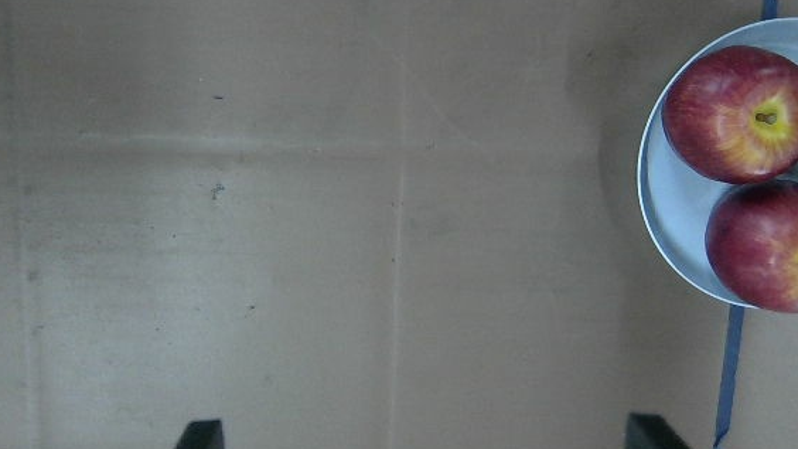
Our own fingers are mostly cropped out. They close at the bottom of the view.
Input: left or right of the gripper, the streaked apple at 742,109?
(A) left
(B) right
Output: B
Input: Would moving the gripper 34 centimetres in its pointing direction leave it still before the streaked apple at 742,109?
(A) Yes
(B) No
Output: B
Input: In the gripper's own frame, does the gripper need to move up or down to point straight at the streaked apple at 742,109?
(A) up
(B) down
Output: A
